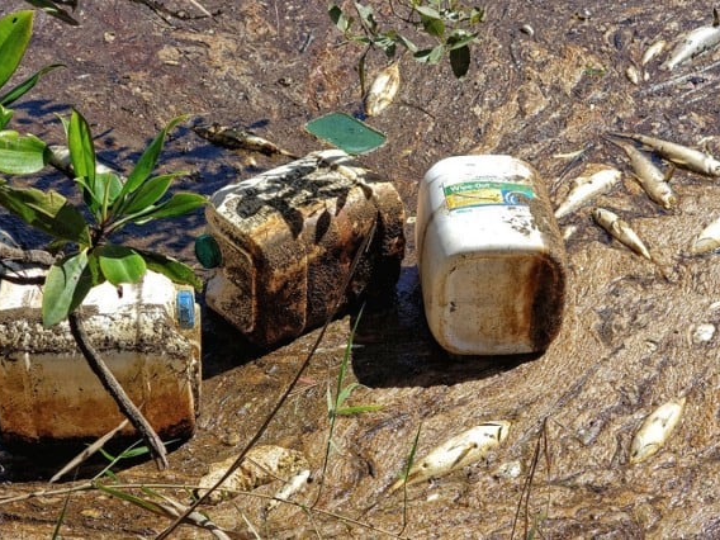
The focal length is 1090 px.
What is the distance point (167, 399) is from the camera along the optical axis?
351 centimetres

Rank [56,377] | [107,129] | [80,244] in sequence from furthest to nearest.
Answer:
[107,129] → [56,377] → [80,244]

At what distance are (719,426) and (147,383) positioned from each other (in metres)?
1.95

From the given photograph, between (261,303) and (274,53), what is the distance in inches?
88.4

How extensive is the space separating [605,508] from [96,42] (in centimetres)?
369

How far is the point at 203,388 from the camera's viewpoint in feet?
13.0

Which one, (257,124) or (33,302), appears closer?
(33,302)

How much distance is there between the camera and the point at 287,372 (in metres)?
4.03

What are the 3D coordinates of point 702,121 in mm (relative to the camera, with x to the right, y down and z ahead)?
(1720, -747, 5449)

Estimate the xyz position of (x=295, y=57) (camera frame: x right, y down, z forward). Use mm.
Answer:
(-337, -1120, 5764)

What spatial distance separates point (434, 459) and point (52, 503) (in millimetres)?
1214

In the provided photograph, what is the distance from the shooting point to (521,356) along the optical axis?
4.10 metres

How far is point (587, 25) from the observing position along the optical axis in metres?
6.05

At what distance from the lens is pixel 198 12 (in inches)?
235

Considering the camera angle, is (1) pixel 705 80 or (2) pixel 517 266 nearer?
(2) pixel 517 266

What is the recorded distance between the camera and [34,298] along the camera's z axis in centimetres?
343

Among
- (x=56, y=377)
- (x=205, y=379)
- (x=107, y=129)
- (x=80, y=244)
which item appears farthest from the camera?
(x=107, y=129)

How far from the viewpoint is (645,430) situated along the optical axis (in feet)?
12.4

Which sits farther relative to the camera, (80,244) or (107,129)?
(107,129)

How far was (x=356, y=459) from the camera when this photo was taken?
3.65 metres

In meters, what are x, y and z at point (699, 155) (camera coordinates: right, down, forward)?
(1.59, -0.54, 5.09)

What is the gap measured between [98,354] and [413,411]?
119 centimetres

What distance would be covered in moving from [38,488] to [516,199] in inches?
74.9
